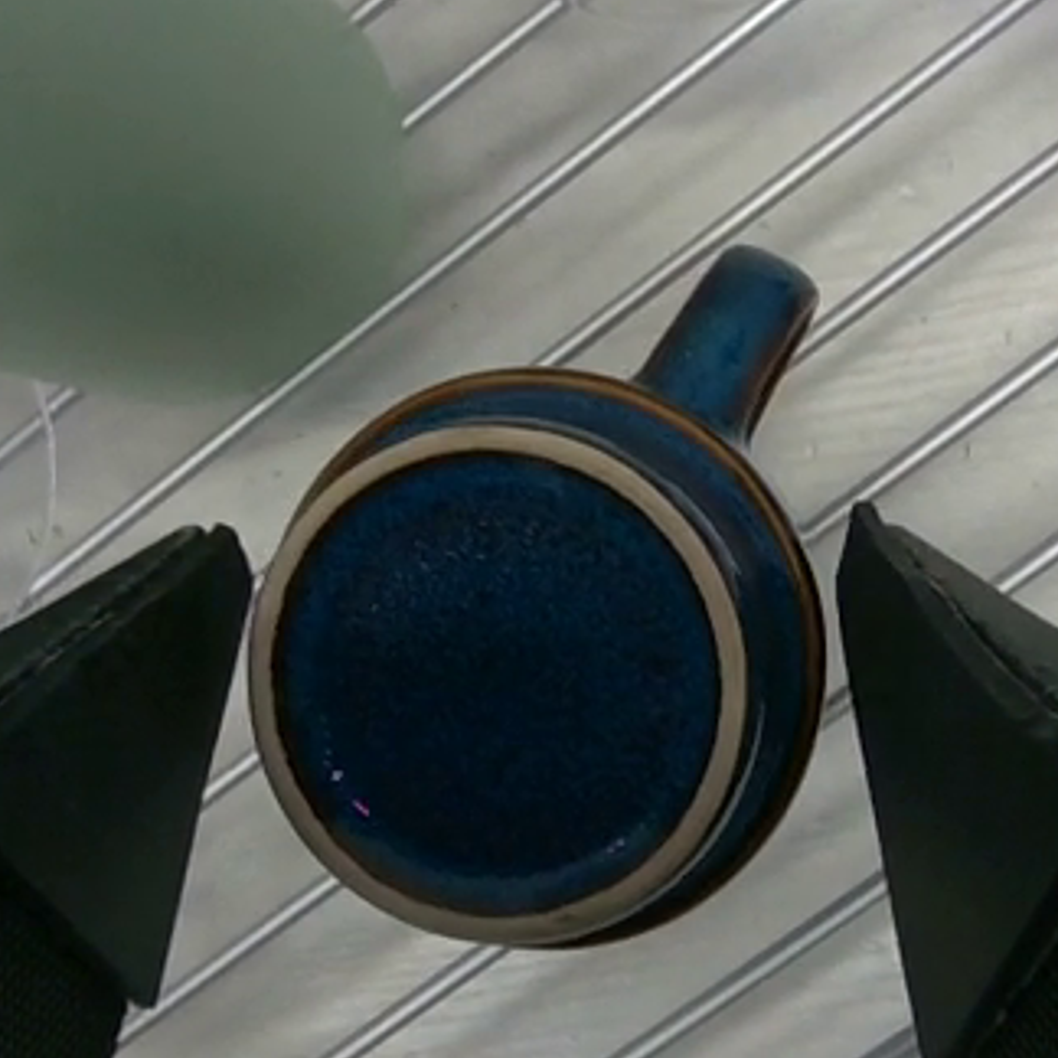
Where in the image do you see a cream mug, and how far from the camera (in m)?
This image doesn't seem to have a cream mug in it.
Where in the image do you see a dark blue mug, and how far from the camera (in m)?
column 517, row 703, 0.123 meters
